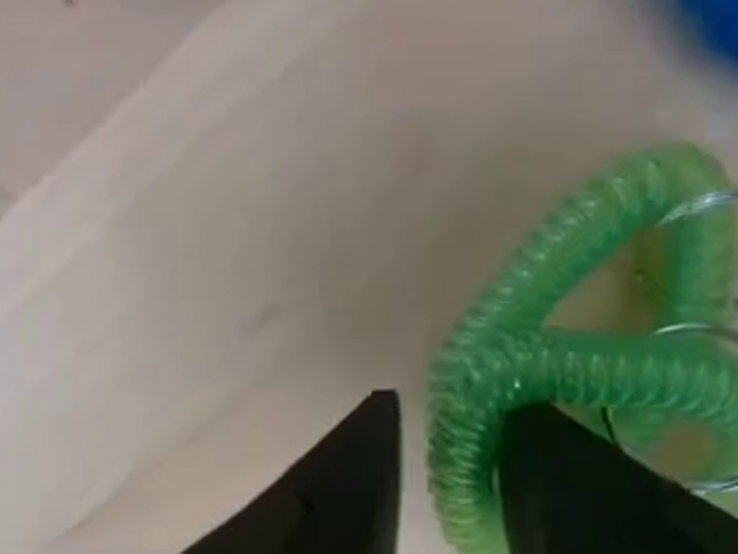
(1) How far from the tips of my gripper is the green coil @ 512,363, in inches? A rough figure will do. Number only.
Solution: 1
